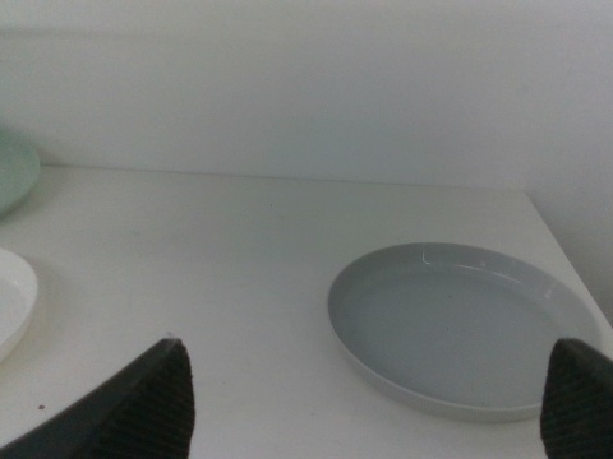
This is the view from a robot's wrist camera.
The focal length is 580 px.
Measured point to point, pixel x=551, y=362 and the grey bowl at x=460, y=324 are 30.5 centimeters apart.
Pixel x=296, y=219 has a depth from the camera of 54.9 centimeters.
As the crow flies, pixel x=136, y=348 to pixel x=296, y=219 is 21.3 centimeters.
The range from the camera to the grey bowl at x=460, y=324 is 40.8 centimeters.
